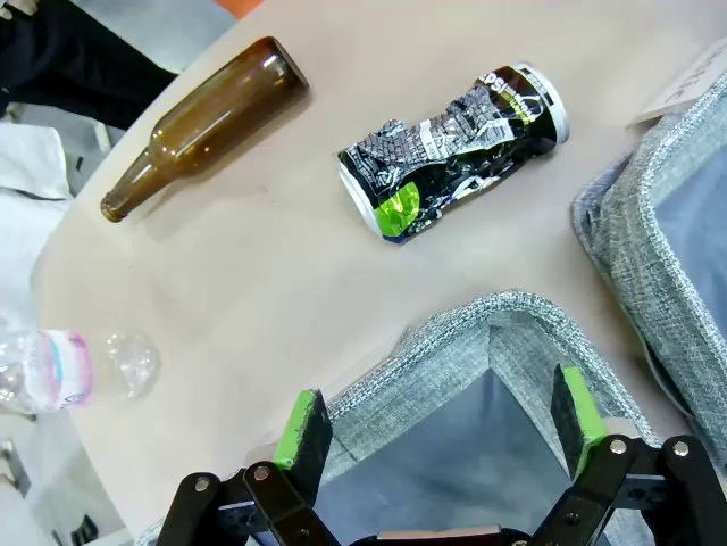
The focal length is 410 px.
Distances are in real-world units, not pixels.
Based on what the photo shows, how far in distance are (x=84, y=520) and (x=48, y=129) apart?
2.002m

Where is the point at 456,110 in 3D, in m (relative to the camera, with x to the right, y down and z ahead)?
(0.052, -0.094, 0.213)

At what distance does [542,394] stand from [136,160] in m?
0.320

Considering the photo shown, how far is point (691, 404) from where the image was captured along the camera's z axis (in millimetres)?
146

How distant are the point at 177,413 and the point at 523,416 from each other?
0.827 feet

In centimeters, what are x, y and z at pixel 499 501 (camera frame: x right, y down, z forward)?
(8.0, 13.1, 21.0)

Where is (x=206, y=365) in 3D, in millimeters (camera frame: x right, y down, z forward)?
(-117, 64, 288)

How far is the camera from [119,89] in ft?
2.888

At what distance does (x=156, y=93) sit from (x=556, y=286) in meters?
1.190

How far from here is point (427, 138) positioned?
0.715 ft

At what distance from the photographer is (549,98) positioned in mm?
185

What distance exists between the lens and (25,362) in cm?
19.2

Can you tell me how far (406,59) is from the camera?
267 millimetres

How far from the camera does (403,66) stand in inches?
10.50

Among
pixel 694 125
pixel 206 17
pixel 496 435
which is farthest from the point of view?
pixel 206 17

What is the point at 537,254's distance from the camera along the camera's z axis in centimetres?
22.9

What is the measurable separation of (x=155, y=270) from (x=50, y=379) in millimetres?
133

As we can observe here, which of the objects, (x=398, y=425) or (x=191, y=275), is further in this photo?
(x=191, y=275)

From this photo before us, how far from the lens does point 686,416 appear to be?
0.187m

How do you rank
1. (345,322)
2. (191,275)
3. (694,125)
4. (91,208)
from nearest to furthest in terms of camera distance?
(694,125), (345,322), (191,275), (91,208)

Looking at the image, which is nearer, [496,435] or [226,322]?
[496,435]

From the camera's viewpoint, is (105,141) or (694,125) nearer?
(694,125)

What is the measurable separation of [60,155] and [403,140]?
0.587 metres
